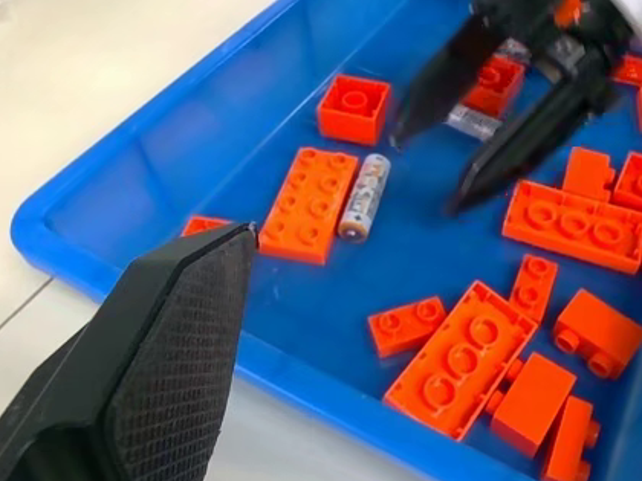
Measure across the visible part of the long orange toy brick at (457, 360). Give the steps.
Real span: about 2.9 cm
Edges: (430, 340), (495, 388)
Span in pixels = sqrt((495 - 430)^2 + (388 - 340)^2) = 81 px
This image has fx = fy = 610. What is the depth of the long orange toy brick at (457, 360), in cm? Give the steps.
Distance from the camera = focal length * real span / span in pixels = 610 * 2.9 / 81 = 21.8 cm
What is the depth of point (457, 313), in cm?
22.9
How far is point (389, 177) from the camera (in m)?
0.294
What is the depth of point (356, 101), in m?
0.309
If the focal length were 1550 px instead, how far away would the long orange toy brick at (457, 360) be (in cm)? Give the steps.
Distance from the camera = focal length * real span / span in pixels = 1550 * 2.9 / 81 = 55.5 cm
